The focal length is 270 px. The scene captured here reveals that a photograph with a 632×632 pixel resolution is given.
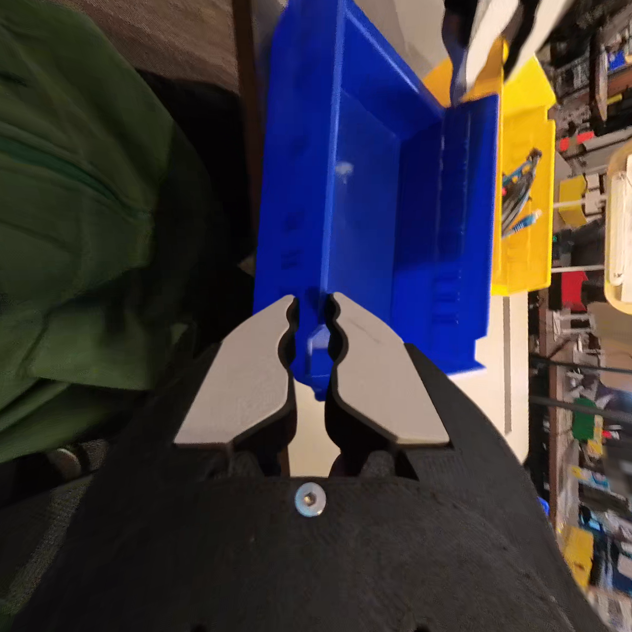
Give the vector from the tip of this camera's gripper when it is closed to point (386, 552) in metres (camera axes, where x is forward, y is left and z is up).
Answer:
(-0.101, -0.013, -0.047)

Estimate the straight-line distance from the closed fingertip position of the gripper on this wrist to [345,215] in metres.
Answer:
0.153

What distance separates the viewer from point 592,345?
70.28 inches

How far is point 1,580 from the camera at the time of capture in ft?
0.612

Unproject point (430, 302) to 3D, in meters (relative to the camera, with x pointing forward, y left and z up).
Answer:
(0.284, -0.122, 0.015)

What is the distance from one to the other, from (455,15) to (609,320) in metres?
1.948

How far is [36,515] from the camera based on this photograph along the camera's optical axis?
198 mm

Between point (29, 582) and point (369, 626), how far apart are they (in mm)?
311

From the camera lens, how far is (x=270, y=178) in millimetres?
184

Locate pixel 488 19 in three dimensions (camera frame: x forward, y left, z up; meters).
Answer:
(0.218, -0.142, 0.244)

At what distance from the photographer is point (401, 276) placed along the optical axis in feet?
1.017

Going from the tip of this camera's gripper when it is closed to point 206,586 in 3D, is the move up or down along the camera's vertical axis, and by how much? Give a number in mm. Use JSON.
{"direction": "down", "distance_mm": 49}

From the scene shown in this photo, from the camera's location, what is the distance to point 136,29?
0.844 m

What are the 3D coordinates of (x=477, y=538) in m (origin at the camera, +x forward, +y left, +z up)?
(0.045, -0.027, -0.038)

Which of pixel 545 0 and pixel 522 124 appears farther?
pixel 522 124

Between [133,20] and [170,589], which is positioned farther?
[133,20]

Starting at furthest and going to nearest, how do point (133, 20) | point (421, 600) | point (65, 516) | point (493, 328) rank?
point (133, 20)
point (493, 328)
point (65, 516)
point (421, 600)

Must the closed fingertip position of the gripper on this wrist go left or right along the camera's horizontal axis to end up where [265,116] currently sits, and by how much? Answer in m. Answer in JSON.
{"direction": "left", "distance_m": 0.040}

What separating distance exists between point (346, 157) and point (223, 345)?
244 mm

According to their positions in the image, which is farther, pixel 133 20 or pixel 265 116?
pixel 133 20

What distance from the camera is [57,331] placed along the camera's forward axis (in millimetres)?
184

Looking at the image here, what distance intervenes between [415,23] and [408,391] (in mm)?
499

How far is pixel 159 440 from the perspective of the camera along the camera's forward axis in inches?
2.51

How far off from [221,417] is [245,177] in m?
0.309

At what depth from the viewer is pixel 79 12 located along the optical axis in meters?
0.202

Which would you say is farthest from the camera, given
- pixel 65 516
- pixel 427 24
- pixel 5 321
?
pixel 427 24

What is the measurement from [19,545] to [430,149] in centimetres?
50.3
